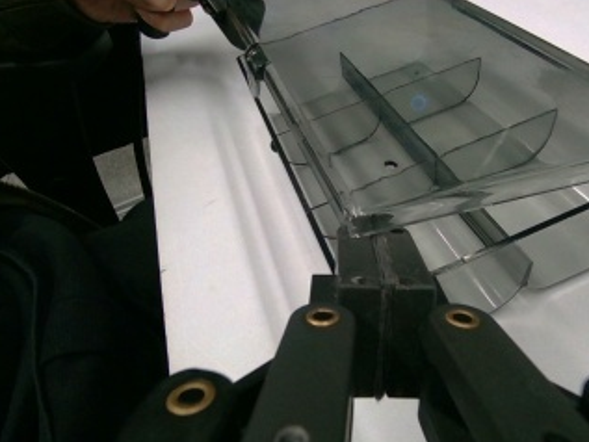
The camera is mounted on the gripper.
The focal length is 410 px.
### Between the surface at x=84, y=273 and the surface at x=233, y=277, which is nearer the lens?
Options: the surface at x=233, y=277 | the surface at x=84, y=273
the surface at x=233, y=277

### what depth is the box at x=493, y=145 at
Options: 361 millimetres | 173 millimetres | 754 millimetres | 83 millimetres
173 millimetres

### Camera distance of the surface at x=376, y=303?
Options: 74 millimetres | 27 millimetres | 122 millimetres | 45 millimetres
74 millimetres

### What's the camera's distance to the surface at x=571, y=75?
Options: 86 millimetres | 49 millimetres | 151 millimetres
151 millimetres

